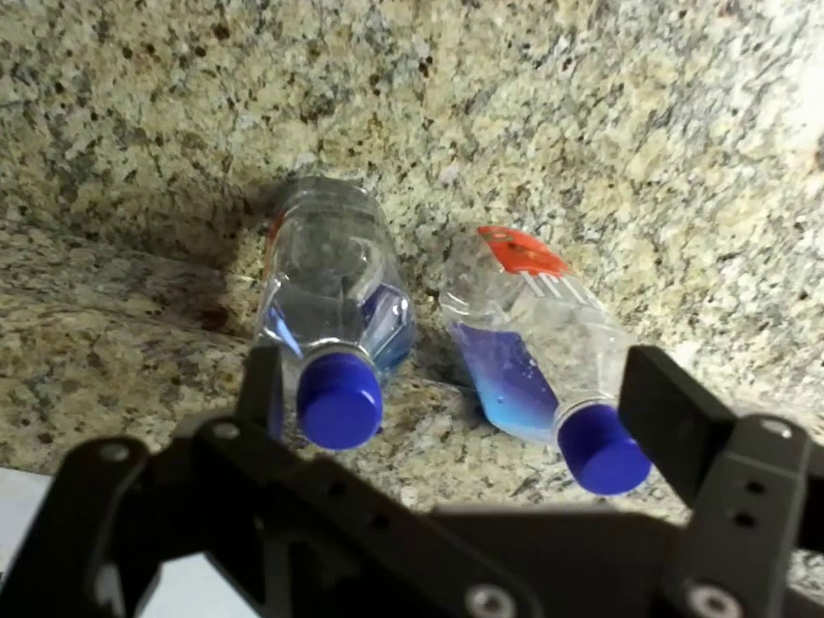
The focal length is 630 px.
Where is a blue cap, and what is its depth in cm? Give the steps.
Pixel: (340, 389)
Edge pixels: (339, 353), (339, 449)
Size in the image = 449 − 353 = 96 px
True size ≈ 3.3 cm
Distance from the camera = focal length × true size / size in the image = 630 × 3.3 / 96 = 21.7 cm
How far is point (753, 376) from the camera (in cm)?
44.2
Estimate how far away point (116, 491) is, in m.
0.10
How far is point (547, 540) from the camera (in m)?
0.09
